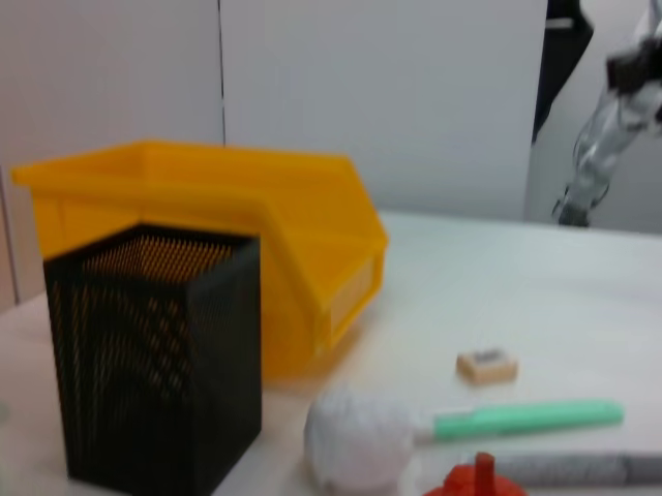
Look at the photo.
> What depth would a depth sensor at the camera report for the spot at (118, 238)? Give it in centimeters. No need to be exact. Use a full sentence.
From the lens, the spot at (118, 238) is about 32 cm away.
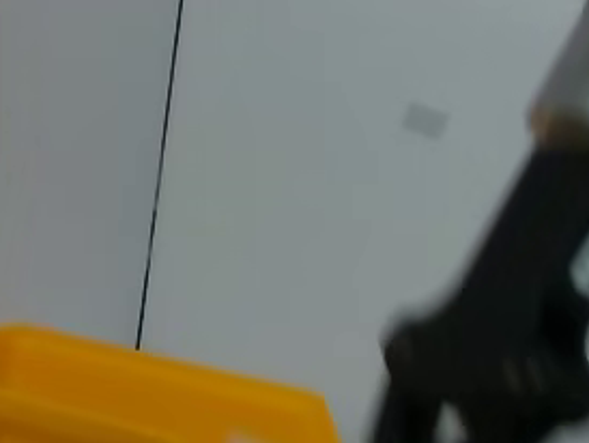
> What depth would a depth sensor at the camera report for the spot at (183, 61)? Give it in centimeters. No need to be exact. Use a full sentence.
From the lens, the spot at (183, 61) is about 100 cm away.
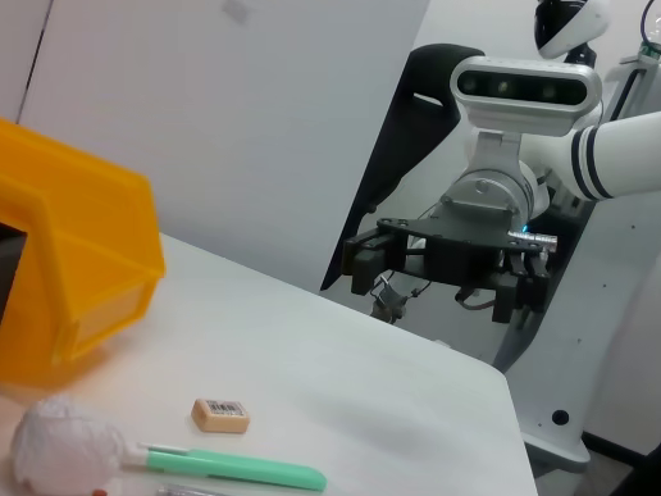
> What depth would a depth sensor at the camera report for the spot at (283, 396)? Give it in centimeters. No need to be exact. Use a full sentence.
From the lens, the spot at (283, 396) is about 59 cm away.
